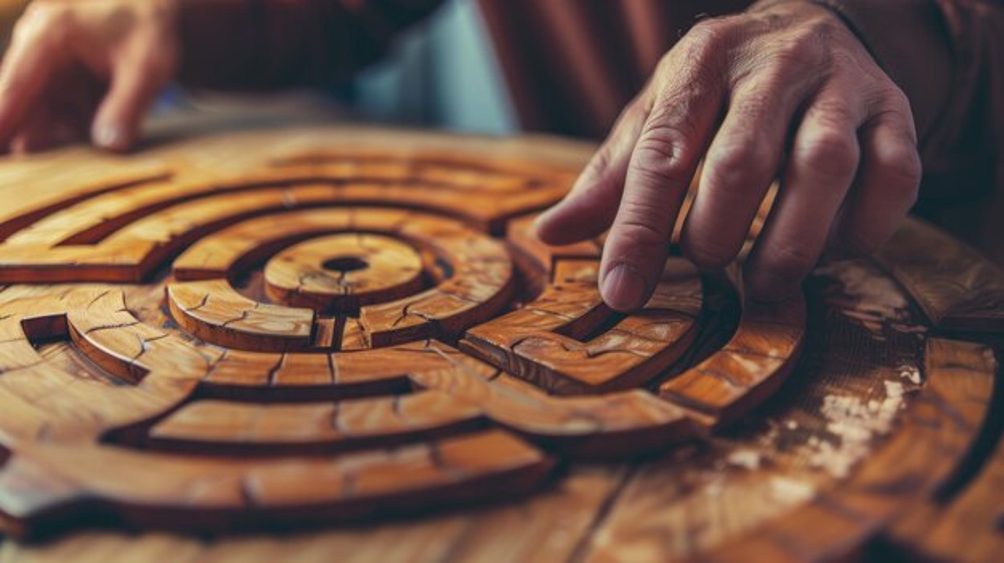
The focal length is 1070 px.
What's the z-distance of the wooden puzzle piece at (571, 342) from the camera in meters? around 0.36 metres
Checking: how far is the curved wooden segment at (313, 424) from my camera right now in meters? around 0.31 metres
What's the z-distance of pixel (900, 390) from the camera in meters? around 0.35 metres
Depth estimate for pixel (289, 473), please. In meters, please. around 0.30 metres
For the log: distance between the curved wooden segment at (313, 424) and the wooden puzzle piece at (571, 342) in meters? around 0.10 metres
